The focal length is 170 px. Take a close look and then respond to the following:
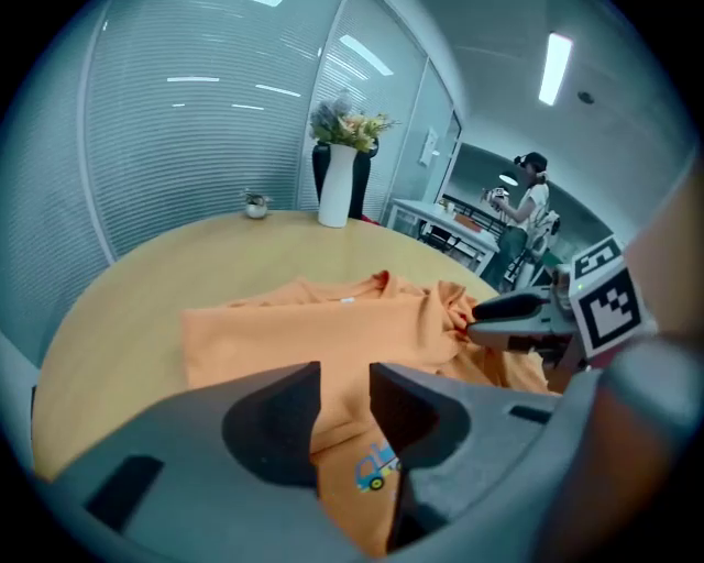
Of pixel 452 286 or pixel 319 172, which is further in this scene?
pixel 319 172

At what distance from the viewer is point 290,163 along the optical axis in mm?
819

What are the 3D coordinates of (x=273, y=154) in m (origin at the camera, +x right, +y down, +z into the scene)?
(-0.406, -0.682, 0.718)

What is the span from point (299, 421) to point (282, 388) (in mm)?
28

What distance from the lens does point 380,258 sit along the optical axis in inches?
15.42

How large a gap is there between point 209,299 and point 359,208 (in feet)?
2.195

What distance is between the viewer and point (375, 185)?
57.22 inches

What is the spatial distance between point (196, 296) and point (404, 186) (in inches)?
87.35

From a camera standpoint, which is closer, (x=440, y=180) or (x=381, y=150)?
(x=381, y=150)

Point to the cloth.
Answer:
[298,324]

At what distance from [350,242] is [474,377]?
0.382 metres

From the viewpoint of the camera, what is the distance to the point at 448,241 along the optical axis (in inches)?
76.47

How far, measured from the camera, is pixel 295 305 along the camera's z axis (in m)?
0.167

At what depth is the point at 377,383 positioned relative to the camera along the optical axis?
8.9cm

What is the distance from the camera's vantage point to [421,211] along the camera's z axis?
1.299 m

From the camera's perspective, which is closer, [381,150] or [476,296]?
[476,296]

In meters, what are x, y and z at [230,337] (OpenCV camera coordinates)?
(-0.110, 0.052, 0.130)

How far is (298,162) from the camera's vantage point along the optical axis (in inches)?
33.26
